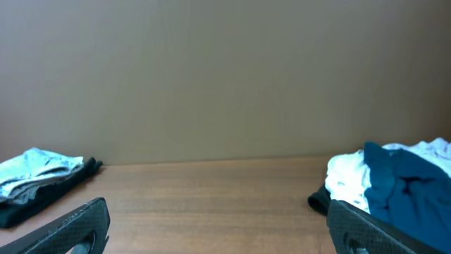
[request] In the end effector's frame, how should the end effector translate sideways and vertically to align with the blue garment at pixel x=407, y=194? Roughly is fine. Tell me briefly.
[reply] It's 0.30 metres right and 0.18 metres down.
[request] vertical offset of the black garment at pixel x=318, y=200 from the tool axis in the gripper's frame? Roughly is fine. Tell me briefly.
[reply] You'd move 0.22 metres down.
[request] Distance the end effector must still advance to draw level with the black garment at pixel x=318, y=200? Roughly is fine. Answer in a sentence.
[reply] The approach depth from the fingertips to the black garment at pixel x=318, y=200 is about 0.25 metres.
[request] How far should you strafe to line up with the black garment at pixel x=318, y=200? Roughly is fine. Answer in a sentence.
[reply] The side offset from the fingertips to the black garment at pixel x=318, y=200 works out to 0.17 metres right.
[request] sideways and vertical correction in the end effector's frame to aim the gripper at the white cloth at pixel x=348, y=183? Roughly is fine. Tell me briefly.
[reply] Shift 0.24 metres right and 0.21 metres down.
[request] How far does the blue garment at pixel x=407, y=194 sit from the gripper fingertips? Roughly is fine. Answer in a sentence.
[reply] The distance from the fingertips to the blue garment at pixel x=407, y=194 is 0.42 metres.
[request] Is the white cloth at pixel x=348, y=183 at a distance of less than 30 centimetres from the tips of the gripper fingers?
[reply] no
